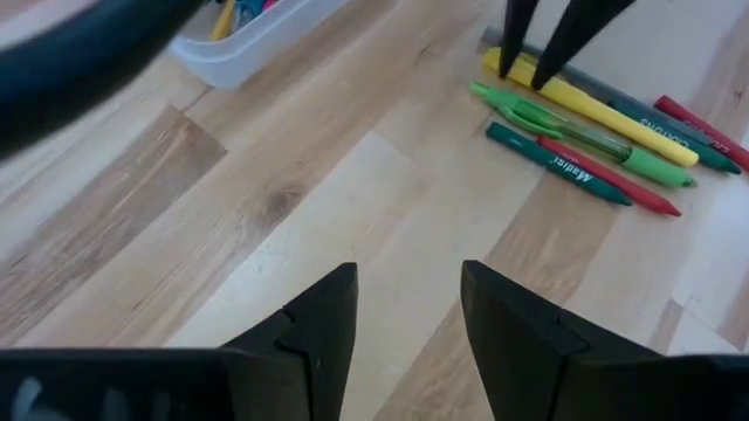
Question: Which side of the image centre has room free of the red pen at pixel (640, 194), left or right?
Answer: Left

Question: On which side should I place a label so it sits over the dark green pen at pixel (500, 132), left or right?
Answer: Right

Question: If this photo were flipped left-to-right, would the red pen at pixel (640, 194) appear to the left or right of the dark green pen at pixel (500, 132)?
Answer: Left

